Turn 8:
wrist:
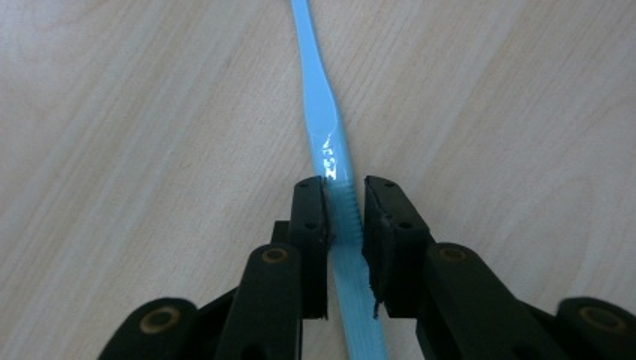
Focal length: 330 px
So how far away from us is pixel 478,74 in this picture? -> Roughly 11.2 cm.
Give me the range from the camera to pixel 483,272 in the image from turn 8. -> Roughly 6.2 cm.
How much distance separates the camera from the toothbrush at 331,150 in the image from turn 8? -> Roughly 10.3 cm.
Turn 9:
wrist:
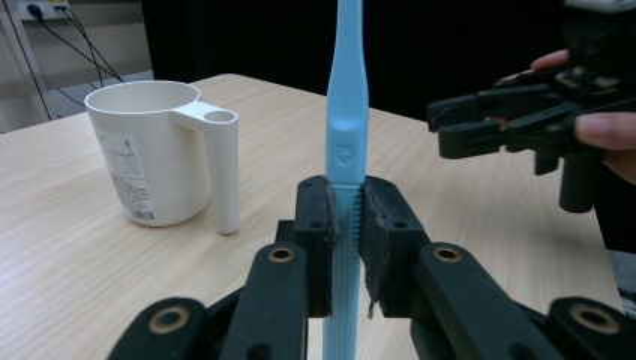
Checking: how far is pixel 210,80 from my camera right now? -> Roughly 59.2 cm.
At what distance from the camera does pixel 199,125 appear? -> Roughly 20.4 cm.
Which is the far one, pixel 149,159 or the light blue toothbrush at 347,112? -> Pixel 149,159.
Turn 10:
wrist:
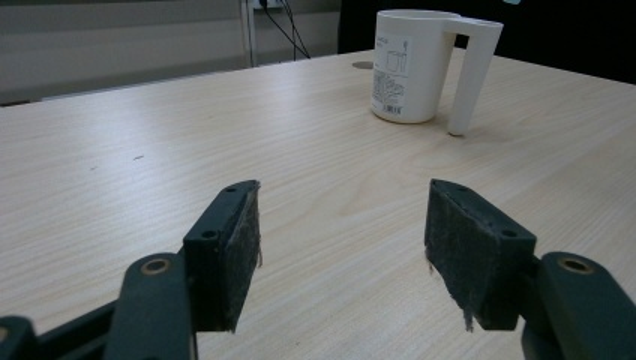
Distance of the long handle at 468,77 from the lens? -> Roughly 27.3 cm.
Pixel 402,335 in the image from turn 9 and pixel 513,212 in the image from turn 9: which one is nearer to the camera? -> Pixel 402,335 in the image from turn 9.
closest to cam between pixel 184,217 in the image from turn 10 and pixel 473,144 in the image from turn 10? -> Pixel 184,217 in the image from turn 10.
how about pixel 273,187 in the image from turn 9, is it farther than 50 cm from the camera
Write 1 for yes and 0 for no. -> 0
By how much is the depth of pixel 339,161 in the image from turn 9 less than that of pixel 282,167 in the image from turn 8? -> 2.2 cm.
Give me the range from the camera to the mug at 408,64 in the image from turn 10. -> Roughly 28.9 cm.
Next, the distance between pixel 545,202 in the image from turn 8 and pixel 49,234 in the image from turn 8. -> Roughly 18.0 cm.
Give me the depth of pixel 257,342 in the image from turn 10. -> Roughly 13.7 cm.
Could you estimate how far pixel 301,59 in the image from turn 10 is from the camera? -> Roughly 162.3 cm.
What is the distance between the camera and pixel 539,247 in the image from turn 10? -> Roughly 18.6 cm.
